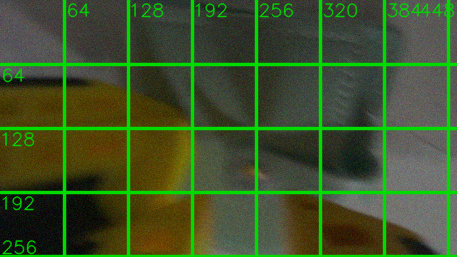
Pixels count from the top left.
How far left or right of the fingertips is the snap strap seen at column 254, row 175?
0.3 cm to the right
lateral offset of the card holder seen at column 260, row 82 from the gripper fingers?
0.4 cm to the right
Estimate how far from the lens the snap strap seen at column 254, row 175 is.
9.6 cm
